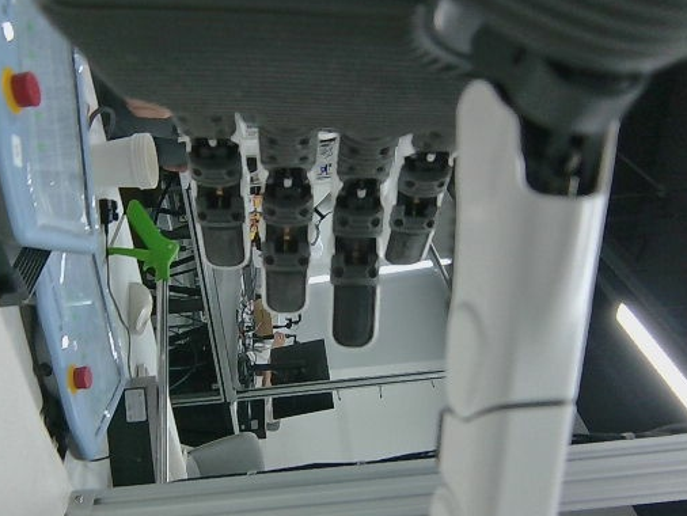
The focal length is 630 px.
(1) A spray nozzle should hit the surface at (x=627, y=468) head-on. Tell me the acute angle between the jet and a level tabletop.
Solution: 2°
